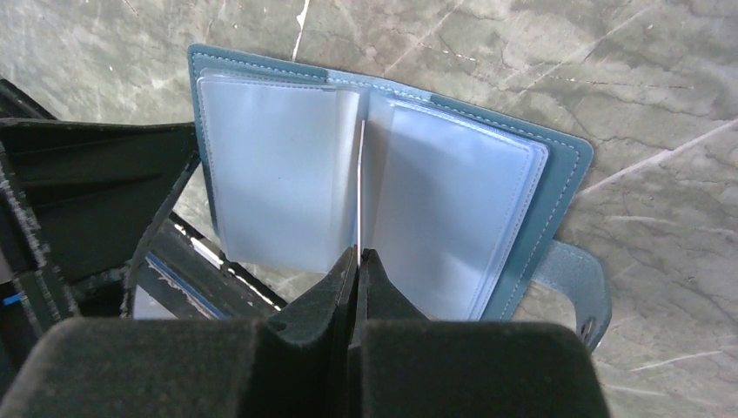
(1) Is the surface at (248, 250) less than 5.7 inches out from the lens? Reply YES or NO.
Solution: NO.
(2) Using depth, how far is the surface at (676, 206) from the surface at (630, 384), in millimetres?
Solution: About 84 millimetres.
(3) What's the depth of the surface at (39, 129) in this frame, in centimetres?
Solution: About 13.4 centimetres.
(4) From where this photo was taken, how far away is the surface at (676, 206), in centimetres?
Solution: About 12.0 centimetres.
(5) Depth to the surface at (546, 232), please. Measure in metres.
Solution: About 0.142 metres.
